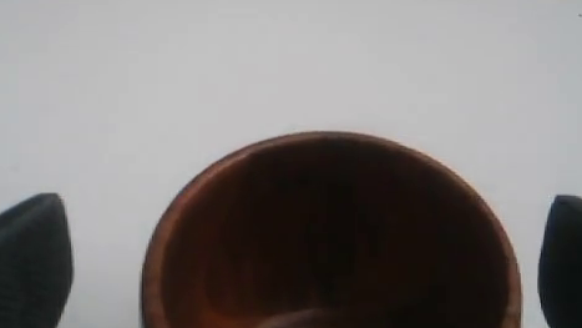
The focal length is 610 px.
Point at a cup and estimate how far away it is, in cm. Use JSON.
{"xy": [332, 278], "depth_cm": 15.5}
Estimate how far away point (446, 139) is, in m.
0.263
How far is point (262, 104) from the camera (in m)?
0.282
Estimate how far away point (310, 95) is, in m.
0.288
